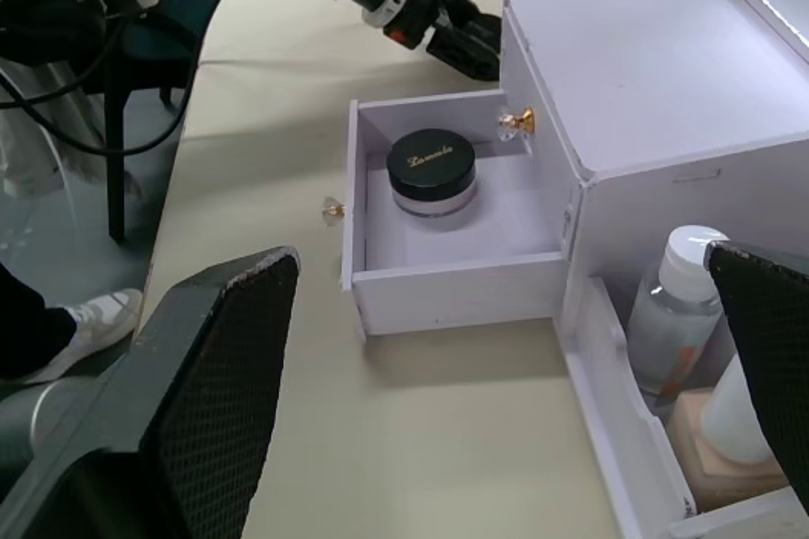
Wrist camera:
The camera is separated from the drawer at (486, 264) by 28.5 cm.
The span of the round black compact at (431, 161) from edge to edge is 5.0 cm.
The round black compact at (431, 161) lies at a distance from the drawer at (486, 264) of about 9.5 cm.
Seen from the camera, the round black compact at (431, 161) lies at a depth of 35.9 cm.
